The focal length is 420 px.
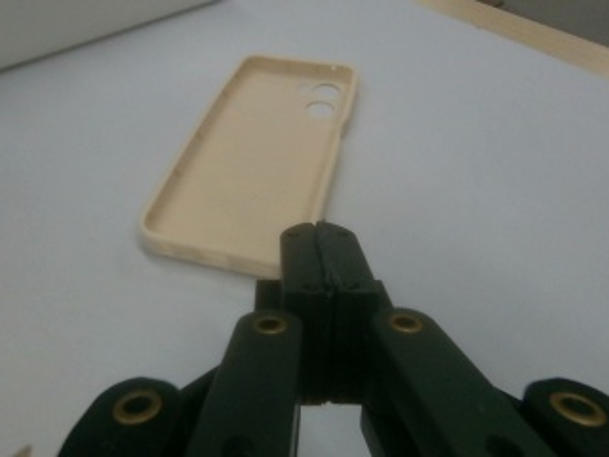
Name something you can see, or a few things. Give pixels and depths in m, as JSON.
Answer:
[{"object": "case", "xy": [255, 172], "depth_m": 0.226}]

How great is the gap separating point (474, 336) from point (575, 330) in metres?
0.042

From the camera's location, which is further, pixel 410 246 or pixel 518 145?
pixel 518 145

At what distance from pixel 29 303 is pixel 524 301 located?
0.212 meters

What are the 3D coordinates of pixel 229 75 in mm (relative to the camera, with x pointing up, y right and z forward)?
(103, -51, 274)

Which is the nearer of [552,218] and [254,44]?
[552,218]

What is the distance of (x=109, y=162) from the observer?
22.6 cm

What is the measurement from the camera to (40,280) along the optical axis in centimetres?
17.6

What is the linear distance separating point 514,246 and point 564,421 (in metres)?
0.162

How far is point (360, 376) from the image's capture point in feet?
0.251

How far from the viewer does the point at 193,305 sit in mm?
173

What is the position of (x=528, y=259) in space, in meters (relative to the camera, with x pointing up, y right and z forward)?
(-0.014, 0.102, 0.197)

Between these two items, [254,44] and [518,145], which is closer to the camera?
[518,145]

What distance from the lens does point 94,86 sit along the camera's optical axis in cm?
27.3

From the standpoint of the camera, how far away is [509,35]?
1.234 ft

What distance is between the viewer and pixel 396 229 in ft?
0.673

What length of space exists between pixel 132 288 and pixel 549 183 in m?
0.219

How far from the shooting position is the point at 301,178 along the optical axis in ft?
0.737
